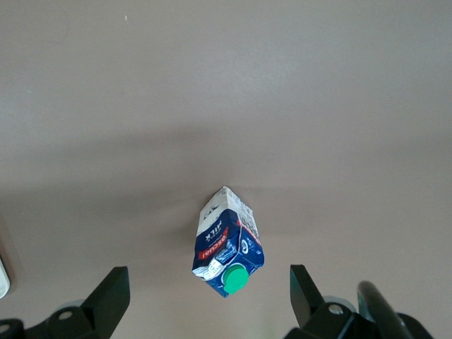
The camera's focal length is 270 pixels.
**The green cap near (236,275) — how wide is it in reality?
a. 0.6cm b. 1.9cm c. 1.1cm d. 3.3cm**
d.

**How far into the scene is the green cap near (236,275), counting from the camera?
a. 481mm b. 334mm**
b.

